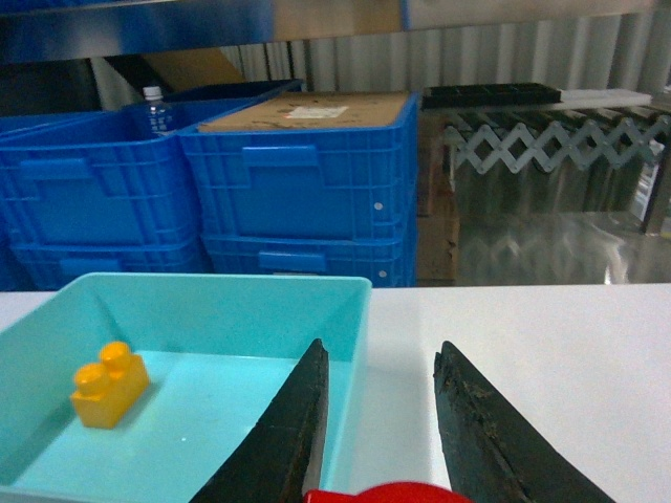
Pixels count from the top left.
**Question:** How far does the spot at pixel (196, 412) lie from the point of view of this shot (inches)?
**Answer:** about 15.3 inches

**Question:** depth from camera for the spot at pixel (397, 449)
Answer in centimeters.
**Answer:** about 34.4 centimeters

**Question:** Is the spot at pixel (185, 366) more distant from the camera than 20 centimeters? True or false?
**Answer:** true

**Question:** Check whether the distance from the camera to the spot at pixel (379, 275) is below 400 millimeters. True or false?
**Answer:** false

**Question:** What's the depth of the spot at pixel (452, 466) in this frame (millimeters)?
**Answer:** about 91 millimeters

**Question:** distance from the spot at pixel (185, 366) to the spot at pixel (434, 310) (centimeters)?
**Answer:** about 29.5 centimeters

